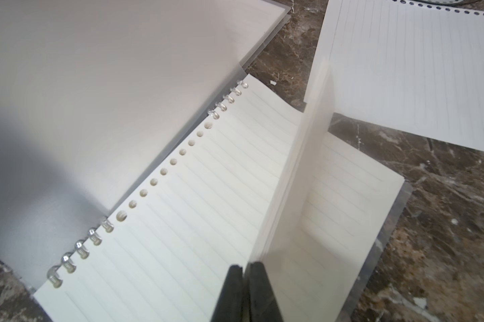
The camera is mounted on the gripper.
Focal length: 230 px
In the gripper frame, the vertical correction needed to align with the lined notebook located at (461, 77) is 1.9 inches up.
In this image, the depth of the lined notebook located at (461, 77) is roughly 8.2 inches.
For the fingers to line up with the lined notebook located at (461, 77), the hand should shift 7.8 inches to the right.
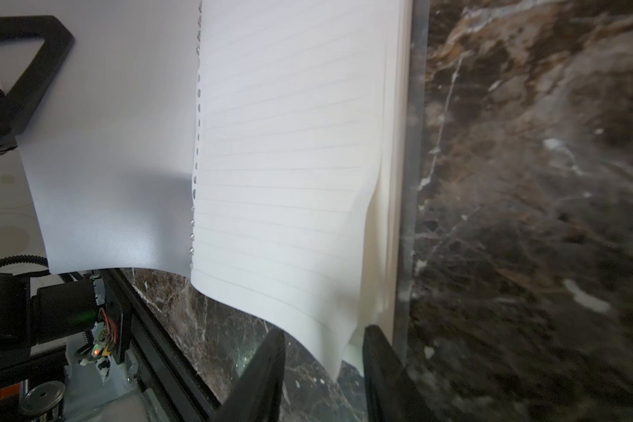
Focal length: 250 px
In the gripper frame, the vertical correction needed to align with the notebook is 1.6 inches up.
In this image, the depth of the lined page located at (288, 131) is roughly 5.1 inches.
For the fingers to line up with the lined page located at (288, 131), the hand should shift 0.7 inches to the left.
